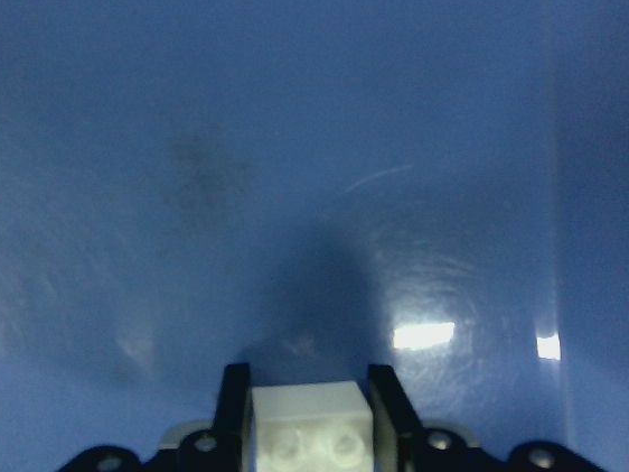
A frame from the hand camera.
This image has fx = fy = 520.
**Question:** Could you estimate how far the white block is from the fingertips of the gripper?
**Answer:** About 2.1 cm

